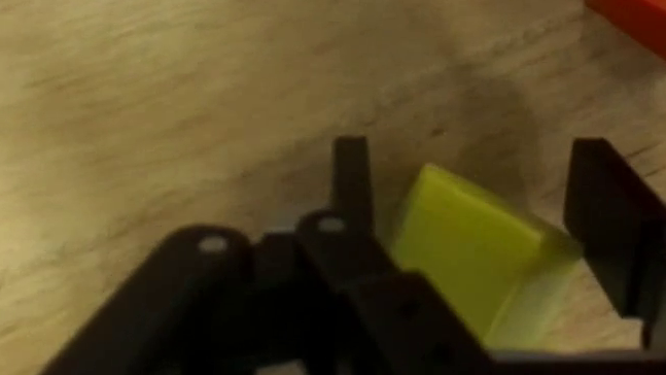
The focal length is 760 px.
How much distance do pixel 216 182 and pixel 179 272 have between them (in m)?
0.060

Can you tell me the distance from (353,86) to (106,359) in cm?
9.2

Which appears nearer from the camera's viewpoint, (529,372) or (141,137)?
(529,372)

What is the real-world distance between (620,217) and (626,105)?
1.76 inches

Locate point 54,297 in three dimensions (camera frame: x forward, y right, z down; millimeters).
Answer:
(172, -62, 24)

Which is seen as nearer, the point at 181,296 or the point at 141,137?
the point at 181,296

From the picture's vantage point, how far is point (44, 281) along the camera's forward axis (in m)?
0.171

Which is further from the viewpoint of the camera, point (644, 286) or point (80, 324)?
point (80, 324)

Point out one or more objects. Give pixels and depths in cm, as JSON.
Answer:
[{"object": "yellow block", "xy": [471, 249], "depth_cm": 14.7}]

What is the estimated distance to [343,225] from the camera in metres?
0.125

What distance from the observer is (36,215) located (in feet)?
0.548

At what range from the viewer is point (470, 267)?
147 millimetres

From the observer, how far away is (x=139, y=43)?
16.1 cm

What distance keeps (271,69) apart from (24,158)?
0.056 m

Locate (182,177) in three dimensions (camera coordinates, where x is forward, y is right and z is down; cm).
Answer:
(16.9, -3.3, -0.2)

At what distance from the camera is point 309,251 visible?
0.387 ft

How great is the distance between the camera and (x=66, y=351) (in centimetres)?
9.6

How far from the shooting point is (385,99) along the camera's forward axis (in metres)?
0.170
